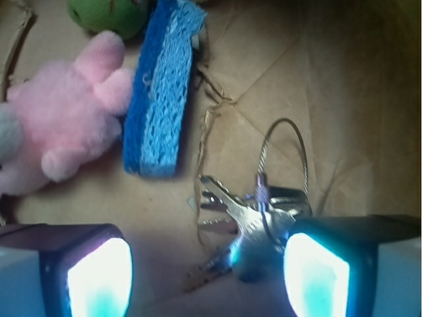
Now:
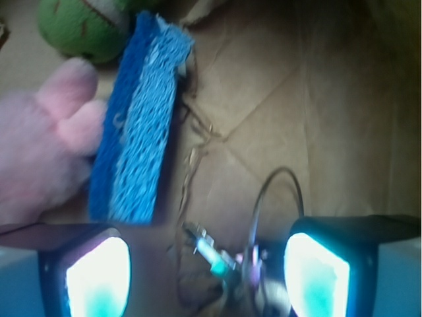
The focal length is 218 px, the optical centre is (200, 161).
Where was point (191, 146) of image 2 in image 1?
[206, 108]
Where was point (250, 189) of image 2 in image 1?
[258, 147]
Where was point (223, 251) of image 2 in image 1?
[236, 198]
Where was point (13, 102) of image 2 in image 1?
[56, 68]
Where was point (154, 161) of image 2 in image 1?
[176, 114]
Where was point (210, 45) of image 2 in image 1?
[219, 20]
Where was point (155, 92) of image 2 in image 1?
[175, 56]
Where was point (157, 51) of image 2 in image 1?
[176, 22]
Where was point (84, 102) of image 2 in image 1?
[114, 70]
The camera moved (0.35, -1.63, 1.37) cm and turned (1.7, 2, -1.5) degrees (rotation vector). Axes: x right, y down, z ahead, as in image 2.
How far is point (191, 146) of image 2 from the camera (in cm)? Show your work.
Match in image 1: (206, 108)
Lens distortion: small
Without the rotation = (206, 108) rotated by (-1.7, -2, 1.5) degrees = (200, 115)
Shift in y = 115 − 146 = -31 px
Pixels from centre = 115 − 161 = -46 px
Depth = (focal length × move down − pixels from centre × move ahead) / shift = (218 × (-1.63) − (-46) × 1.37) / (-31) = (-355.34 − (-63.02)) / (-31) = -292.32 / (-31) = 9.4 cm
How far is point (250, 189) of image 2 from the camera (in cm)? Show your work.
Match in image 1: (258, 147)
Lens distortion: small
Without the rotation = (258, 147) rotated by (-1.7, -2, 1.5) degrees = (250, 155)
Shift in y = 155 − 189 = -34 px
Pixels from centre = 155 − 161 = -6 px
Depth = (focal length × move down − pixels from centre × move ahead) / shift = (218 × (-1.63) − (-6) × 1.37) / (-34) = (-355.34 − (-8.22)) / (-34) = -347.12 / (-34) = 10.2 cm
